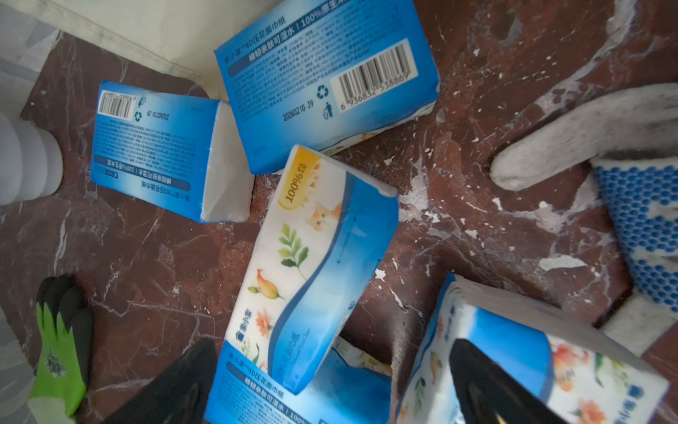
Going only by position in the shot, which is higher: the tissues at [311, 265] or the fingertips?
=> the tissues at [311, 265]
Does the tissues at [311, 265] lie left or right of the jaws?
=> left
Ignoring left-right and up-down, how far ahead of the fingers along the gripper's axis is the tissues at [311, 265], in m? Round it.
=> roughly 0.05 m
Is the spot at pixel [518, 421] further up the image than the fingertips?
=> no
